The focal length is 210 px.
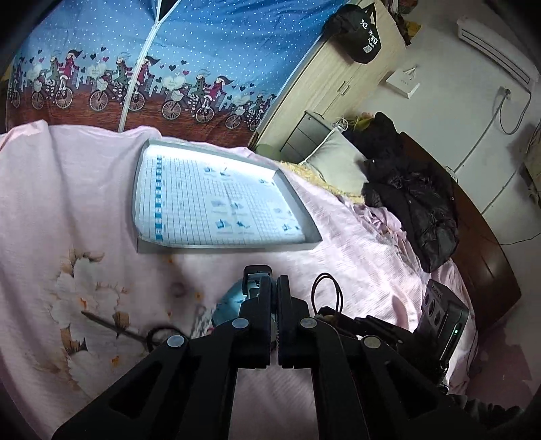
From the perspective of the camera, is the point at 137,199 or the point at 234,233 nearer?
the point at 137,199

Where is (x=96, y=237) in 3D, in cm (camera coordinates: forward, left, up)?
(20.1, 23.0, -1.3)

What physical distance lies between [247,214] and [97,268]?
0.29m

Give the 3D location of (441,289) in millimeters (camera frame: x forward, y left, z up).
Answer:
(158, -180, -64)

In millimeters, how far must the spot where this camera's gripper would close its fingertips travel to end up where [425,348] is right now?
170

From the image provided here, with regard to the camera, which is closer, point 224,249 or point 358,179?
point 224,249

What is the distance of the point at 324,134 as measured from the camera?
45.97 inches

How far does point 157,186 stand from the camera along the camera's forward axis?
31.8cm

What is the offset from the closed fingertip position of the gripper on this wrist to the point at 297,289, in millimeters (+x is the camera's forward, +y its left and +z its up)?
(217, -44, -72)

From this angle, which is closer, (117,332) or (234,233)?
(117,332)

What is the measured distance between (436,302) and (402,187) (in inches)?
35.66

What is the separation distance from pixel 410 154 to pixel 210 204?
1.25 metres

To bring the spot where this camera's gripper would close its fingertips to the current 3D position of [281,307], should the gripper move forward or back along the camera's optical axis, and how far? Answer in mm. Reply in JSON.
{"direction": "back", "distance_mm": 36}

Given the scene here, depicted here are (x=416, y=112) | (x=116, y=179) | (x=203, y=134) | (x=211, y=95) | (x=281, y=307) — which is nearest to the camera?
(x=281, y=307)

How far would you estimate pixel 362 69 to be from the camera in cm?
106.0

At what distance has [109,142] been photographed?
0.31 m

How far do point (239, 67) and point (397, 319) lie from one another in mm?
1128

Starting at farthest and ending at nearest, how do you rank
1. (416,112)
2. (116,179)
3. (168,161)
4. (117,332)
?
1. (416,112)
2. (168,161)
3. (116,179)
4. (117,332)

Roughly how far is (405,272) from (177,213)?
0.62m

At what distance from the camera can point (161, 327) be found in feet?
0.64

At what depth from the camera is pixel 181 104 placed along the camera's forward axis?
78.0 centimetres

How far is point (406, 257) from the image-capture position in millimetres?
677

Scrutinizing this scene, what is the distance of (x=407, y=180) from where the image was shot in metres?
0.89

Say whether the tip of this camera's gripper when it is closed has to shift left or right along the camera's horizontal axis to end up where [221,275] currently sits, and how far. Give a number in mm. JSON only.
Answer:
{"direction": "left", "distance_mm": 73}

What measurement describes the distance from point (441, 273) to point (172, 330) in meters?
1.00

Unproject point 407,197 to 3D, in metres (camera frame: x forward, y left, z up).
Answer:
(0.835, -0.651, 0.149)

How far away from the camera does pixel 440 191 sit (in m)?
0.82
